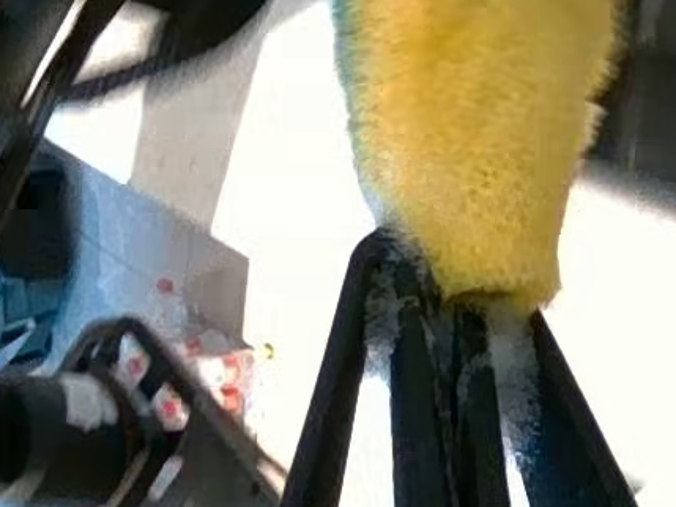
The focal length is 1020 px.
Operator: Range to the spot at (667, 254) in inches? Just the number.
Robot: 13.6
Operator: Range to the spot at (626, 304) in inches? Just the number.
Robot: 14.2
Operator: Range to the spot at (520, 345) in inches? Just the number.
Robot: 4.1
